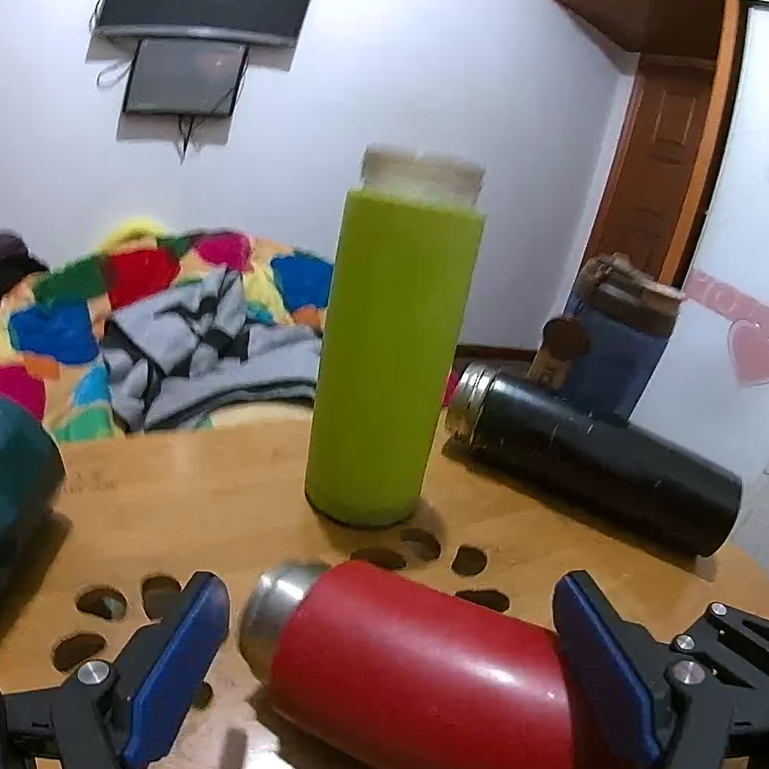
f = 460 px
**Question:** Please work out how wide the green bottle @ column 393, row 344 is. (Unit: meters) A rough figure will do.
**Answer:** 0.06 m

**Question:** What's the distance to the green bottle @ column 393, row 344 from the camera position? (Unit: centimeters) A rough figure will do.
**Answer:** 19 cm

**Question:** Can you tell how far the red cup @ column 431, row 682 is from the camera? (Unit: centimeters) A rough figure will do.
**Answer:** 11 cm

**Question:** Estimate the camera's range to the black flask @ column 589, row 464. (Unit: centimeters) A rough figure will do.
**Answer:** 27 cm

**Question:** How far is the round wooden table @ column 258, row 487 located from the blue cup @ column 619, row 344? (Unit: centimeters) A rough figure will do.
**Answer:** 25 cm

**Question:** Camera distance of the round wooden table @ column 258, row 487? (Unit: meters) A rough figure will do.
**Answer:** 0.26 m

